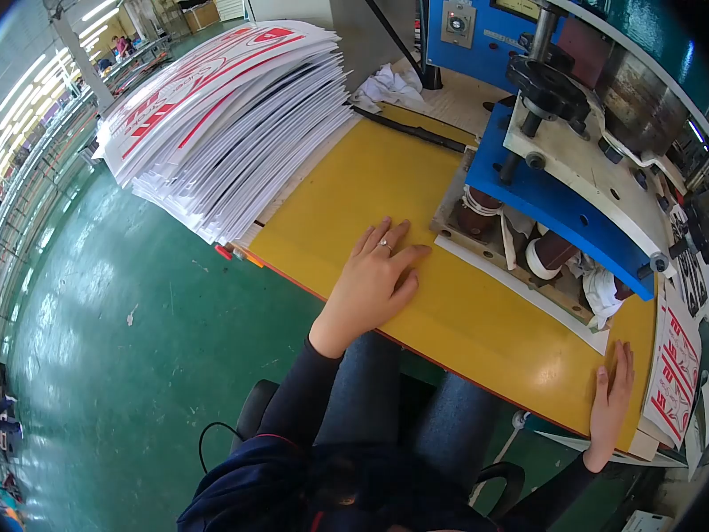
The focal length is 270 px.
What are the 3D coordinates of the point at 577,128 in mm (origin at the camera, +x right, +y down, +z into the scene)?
(210, -130, 164)

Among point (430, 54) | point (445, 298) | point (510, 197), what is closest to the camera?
point (510, 197)

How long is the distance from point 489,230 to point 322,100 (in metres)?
0.304

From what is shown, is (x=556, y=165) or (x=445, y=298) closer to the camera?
(x=556, y=165)

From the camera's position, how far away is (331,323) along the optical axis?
11.37 inches

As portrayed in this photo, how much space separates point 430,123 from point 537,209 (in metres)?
0.308

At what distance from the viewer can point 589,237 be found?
19.1 centimetres

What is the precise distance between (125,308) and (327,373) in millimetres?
1598

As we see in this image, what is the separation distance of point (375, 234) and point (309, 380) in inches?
8.09

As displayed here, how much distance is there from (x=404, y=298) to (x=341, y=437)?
12.71 inches

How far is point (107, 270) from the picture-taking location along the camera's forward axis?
131.8 centimetres

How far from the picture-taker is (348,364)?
0.505 metres

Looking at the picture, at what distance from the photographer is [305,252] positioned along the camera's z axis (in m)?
0.355

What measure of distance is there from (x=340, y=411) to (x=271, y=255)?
1.050ft

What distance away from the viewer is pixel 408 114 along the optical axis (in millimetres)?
454

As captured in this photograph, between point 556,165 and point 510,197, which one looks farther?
point 510,197

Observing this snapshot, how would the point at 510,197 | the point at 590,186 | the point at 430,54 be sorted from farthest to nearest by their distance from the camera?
the point at 430,54 → the point at 510,197 → the point at 590,186

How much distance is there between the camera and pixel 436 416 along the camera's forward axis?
17.98 inches

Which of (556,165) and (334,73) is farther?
(334,73)

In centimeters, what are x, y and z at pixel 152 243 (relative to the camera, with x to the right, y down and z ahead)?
(-127.2, -15.3, 136.8)

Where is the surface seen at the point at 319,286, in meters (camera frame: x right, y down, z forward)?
(-0.045, 0.026, 0.342)

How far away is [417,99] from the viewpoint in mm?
481

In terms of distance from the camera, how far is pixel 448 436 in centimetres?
41.7
